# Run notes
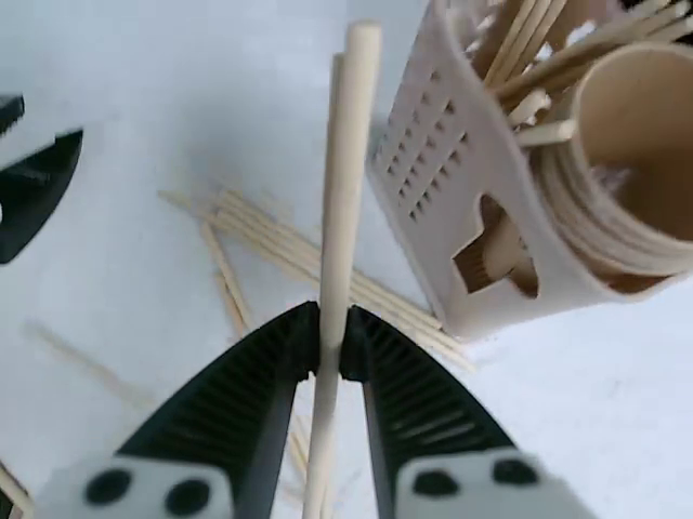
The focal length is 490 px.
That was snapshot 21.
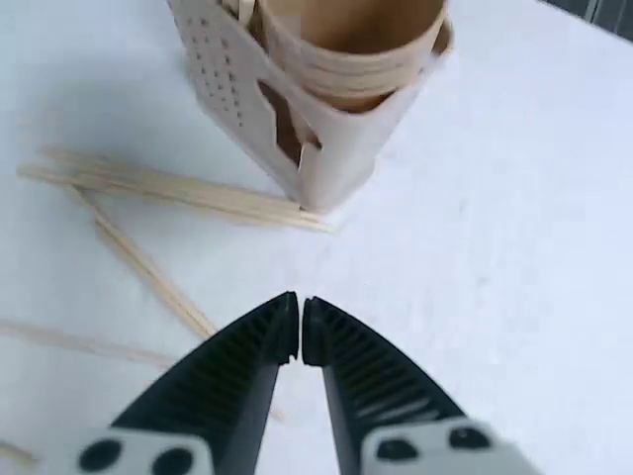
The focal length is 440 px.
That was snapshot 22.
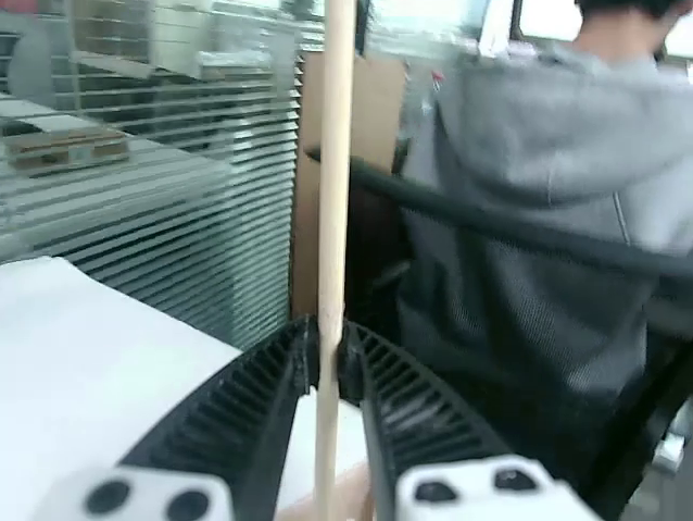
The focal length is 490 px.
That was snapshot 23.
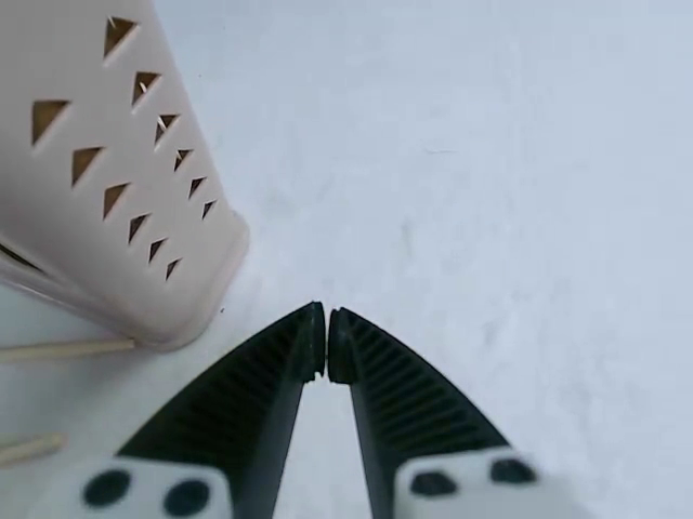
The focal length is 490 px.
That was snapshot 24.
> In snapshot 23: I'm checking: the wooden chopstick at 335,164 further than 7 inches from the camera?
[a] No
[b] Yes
[a]
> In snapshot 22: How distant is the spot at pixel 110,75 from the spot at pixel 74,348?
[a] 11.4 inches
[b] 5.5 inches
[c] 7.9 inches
[c]
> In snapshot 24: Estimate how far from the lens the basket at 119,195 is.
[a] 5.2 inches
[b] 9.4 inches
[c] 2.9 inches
[a]
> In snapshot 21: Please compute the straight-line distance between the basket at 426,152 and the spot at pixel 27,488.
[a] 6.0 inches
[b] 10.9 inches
[b]
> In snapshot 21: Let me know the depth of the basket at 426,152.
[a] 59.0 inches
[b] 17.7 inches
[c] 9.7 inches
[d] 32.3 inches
[c]
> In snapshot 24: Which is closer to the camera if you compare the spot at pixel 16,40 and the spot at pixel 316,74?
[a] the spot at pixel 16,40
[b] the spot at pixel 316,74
[a]
